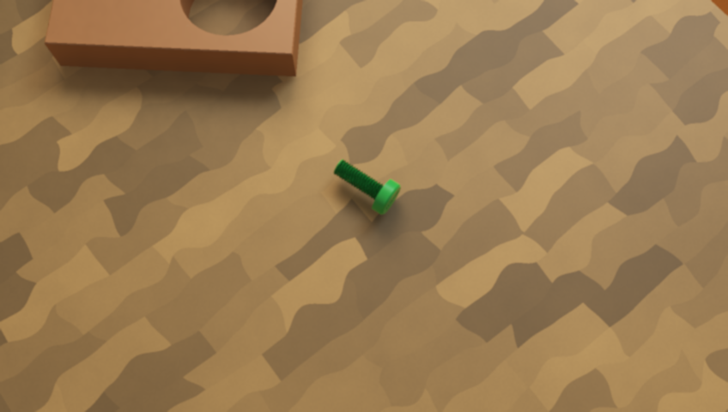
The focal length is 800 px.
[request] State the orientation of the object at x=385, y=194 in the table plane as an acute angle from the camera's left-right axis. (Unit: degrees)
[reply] About 34 degrees
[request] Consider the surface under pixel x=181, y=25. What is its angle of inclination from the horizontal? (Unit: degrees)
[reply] About 0 degrees
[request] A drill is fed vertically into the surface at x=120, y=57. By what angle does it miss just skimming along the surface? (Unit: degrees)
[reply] About 0 degrees
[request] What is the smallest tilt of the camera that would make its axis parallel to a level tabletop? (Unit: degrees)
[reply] About 71 degrees
